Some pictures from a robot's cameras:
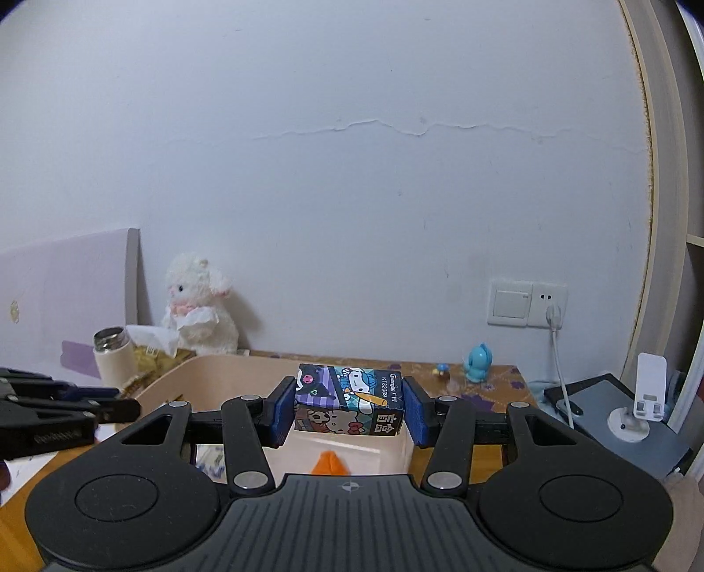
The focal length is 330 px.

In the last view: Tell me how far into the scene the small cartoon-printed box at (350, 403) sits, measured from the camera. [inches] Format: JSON {"result_in": 4.9}
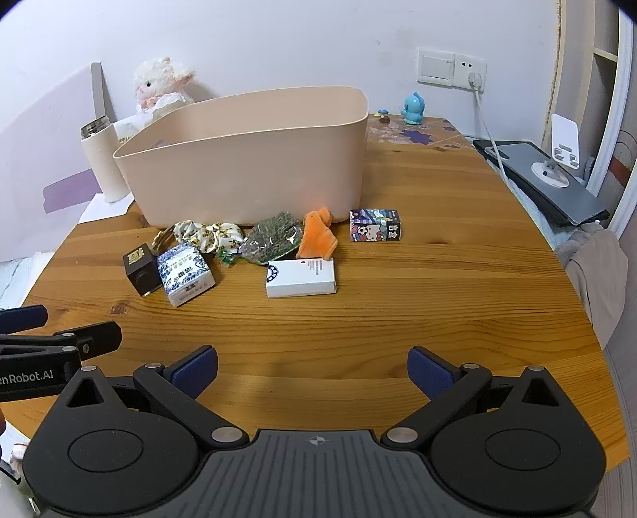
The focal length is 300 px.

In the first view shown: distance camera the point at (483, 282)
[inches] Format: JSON {"result_in": 23.1}
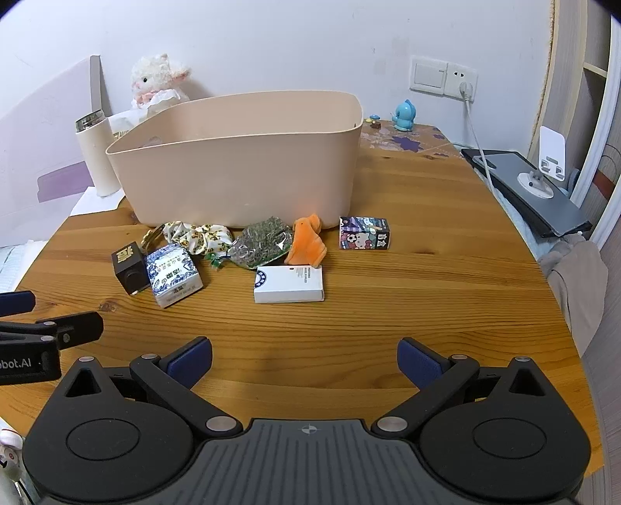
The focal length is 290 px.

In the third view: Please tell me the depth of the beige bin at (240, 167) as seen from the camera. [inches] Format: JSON {"result_in": 9.8}
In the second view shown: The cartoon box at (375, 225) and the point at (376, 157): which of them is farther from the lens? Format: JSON {"result": "point at (376, 157)"}
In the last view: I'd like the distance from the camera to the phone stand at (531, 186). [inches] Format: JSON {"result_in": 19.0}
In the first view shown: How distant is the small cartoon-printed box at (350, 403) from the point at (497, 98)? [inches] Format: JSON {"result_in": 23.9}
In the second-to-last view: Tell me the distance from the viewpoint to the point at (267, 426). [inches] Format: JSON {"result_in": 7.2}
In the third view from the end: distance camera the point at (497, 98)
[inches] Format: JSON {"result_in": 18.4}
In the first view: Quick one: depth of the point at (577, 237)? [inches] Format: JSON {"result_in": 20.7}
